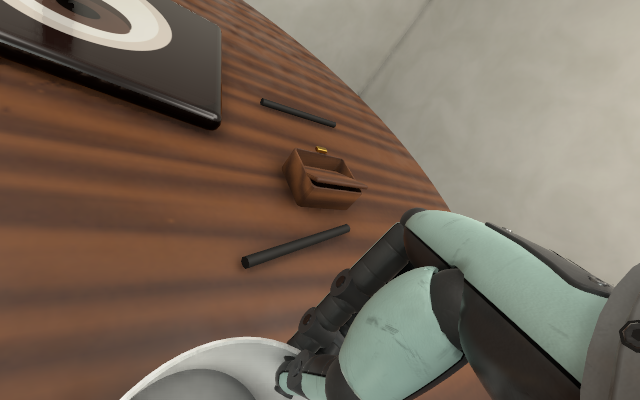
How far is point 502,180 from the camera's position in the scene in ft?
7.579

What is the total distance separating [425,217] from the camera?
104mm

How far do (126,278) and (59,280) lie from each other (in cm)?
3.7

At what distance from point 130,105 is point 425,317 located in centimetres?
37.6

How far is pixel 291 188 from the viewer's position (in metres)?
0.395

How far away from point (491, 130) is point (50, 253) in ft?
8.906

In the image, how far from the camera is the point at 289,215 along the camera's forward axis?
1.200ft

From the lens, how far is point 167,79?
14.14 inches

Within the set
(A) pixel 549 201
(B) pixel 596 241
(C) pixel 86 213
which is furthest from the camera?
(A) pixel 549 201

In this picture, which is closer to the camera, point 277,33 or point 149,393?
point 149,393

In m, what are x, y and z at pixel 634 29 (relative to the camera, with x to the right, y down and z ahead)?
(1.852, -1.004, 1.834)

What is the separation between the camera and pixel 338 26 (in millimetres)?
2765

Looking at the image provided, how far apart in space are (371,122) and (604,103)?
2.022 m

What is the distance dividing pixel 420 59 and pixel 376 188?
2.848 metres

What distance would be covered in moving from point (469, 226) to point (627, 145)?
97.83 inches

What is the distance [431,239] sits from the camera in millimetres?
91

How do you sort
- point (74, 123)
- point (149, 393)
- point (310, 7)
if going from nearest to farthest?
1. point (149, 393)
2. point (74, 123)
3. point (310, 7)

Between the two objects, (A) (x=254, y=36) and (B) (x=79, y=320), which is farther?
(A) (x=254, y=36)

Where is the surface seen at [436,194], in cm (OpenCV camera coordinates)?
(25.7, -1.2, 68.7)

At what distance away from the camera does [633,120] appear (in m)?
1.807

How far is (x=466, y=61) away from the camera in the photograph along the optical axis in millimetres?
2590

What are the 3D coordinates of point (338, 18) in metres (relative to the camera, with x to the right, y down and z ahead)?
(0.161, -1.578, 2.707)
